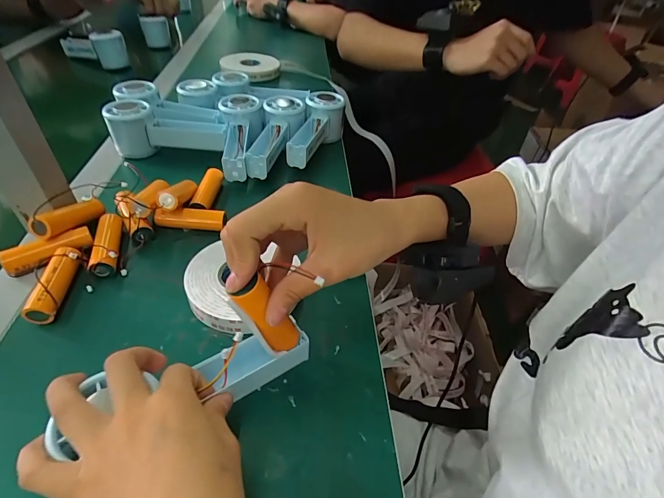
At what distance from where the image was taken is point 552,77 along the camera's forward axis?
231.3cm

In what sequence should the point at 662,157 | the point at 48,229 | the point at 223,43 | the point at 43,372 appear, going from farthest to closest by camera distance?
the point at 223,43
the point at 48,229
the point at 43,372
the point at 662,157

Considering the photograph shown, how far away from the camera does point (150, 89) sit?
52.5cm

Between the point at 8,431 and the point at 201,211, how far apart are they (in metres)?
0.230

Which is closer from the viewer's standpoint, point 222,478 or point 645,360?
point 222,478

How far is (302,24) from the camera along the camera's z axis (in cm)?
105.0

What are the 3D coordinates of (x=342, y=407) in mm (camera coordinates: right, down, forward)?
(8, 117, 276)

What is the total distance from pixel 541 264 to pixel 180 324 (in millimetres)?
330

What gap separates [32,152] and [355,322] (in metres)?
0.324

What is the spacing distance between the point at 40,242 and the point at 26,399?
5.62 inches

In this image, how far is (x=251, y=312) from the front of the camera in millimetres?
223

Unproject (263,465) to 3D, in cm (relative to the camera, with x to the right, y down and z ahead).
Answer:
(-4.5, 14.0, 24.2)

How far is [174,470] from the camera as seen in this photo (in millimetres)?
157

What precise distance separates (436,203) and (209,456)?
0.215m

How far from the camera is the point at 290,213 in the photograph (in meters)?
0.204

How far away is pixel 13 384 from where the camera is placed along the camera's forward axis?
270 mm

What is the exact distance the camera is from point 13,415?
0.258 meters

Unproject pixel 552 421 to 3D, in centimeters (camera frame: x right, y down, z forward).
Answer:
(12.5, 9.8, 21.2)

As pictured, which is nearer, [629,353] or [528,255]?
[629,353]

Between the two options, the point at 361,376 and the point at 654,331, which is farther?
the point at 361,376

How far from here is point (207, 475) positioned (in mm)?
163

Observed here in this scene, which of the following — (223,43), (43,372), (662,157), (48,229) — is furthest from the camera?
(223,43)

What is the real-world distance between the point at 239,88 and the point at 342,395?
1.573 feet
